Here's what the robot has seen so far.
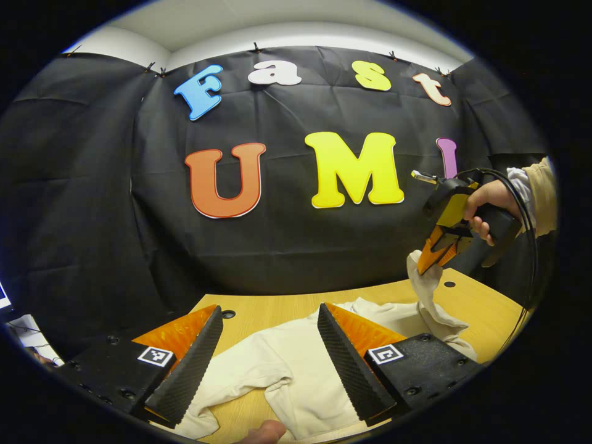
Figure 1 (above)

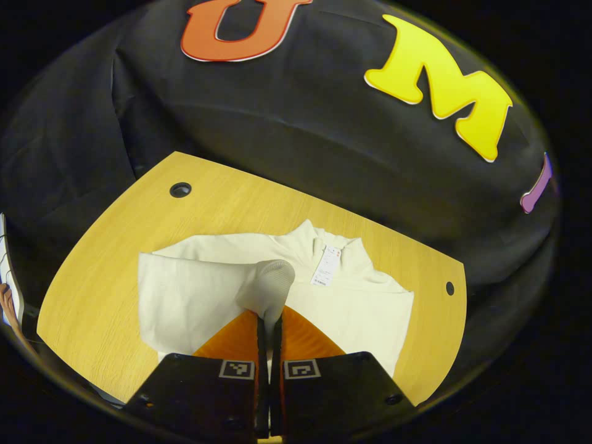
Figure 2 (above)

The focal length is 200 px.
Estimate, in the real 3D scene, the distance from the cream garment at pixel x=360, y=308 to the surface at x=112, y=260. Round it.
approx. 20 inches
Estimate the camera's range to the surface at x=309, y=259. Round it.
approx. 15 inches
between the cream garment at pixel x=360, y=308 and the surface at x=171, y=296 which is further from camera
the cream garment at pixel x=360, y=308
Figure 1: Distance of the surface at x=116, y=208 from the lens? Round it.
approx. 20 inches
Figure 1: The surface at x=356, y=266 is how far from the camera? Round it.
approx. 27 inches
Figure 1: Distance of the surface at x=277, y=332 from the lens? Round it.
approx. 18 inches
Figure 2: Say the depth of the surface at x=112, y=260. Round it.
approx. 10 inches
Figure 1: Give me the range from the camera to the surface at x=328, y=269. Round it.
approx. 27 inches
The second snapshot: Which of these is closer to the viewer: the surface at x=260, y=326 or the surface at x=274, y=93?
the surface at x=260, y=326
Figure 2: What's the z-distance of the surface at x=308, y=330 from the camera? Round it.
approx. 4 inches
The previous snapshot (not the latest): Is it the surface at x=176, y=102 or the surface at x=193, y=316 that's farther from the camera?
the surface at x=176, y=102
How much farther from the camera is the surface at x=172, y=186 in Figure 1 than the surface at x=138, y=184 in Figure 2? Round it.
9 inches
